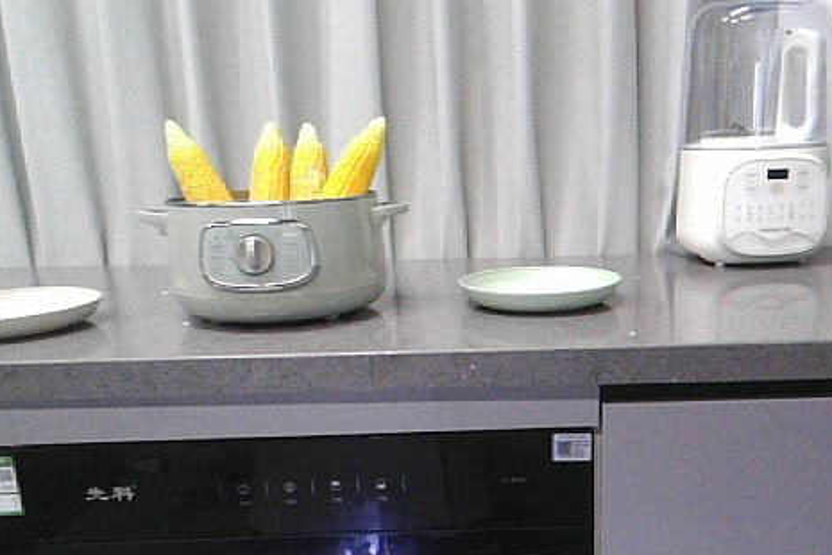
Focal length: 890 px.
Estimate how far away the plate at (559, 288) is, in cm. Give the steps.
True size ≈ 17.6 cm
Edge pixels: (464, 288), (616, 288)
Size in the image = 616 − 464 = 152 px
Distance = focal length × true size / size in the image = 890 × 17.6 / 152 = 103.1 cm
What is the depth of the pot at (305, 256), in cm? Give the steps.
True size ≈ 23.3 cm
Edge pixels: (170, 262), (385, 254)
Size in the image = √((385 − 170)² + (262 − 254)²) = 215 px
Distance = focal length × true size / size in the image = 890 × 23.3 / 215 = 96.5 cm
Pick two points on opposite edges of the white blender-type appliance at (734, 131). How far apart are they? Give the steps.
True size ≈ 21.7 cm
Edge pixels: (684, 130), (825, 133)
Size in the image = √((825 − 684)² + (133 − 130)²) = 141 px
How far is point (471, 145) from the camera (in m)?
1.426
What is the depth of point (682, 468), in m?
0.911
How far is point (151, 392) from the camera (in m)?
0.871
